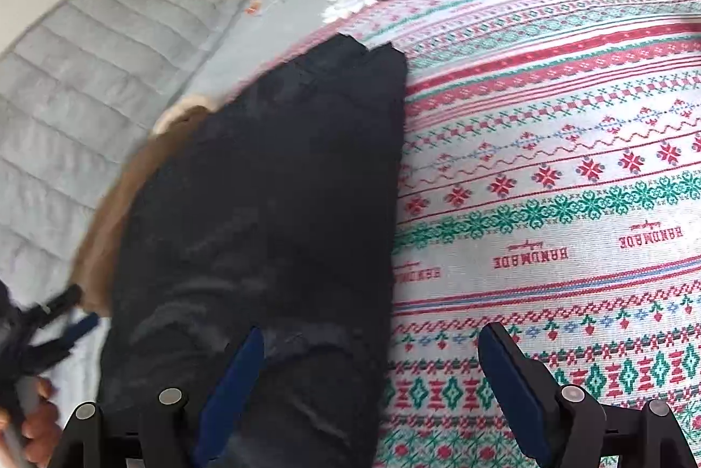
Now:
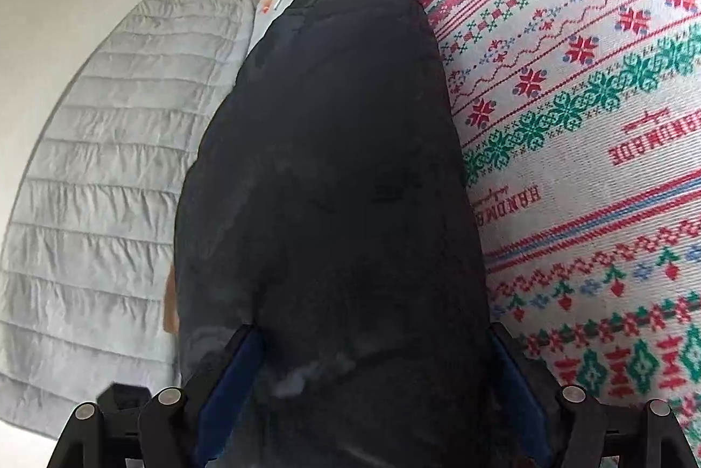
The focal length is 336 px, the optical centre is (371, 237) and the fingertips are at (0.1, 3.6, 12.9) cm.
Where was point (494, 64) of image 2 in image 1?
[437, 172]
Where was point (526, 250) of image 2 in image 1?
[422, 307]
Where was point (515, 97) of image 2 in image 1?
[444, 203]
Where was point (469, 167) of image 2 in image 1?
[397, 241]
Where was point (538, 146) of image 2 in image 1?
[449, 242]
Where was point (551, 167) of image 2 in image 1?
[452, 258]
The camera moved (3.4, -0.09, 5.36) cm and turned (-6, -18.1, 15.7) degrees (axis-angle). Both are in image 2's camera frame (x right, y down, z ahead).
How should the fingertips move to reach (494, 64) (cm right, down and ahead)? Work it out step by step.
Match in image 1: (437, 172)
Lens distortion: too large to triangulate
Depth ≈ 14.0 cm
Right of the camera ≈ 6.0 cm
Down from the camera ≈ -8.4 cm
Offset = (right, down, depth) - fingertips = (6.0, -8.4, 14.0) - (0.1, 3.6, 12.9) = (5.9, -12.0, 1.1) cm
Would closing now pinch that exact spot? no
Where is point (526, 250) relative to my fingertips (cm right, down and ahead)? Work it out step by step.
Match in image 1: (422, 307)
Lens distortion: too large to triangulate
Depth ≈ 11.6 cm
Right of the camera ≈ 5.8 cm
Down from the camera ≈ 0.5 cm
Offset = (right, down, depth) - fingertips = (5.8, 0.5, 11.6) - (0.1, 3.6, 12.9) = (5.7, -3.1, -1.3) cm
Would closing now pinch that exact spot? no
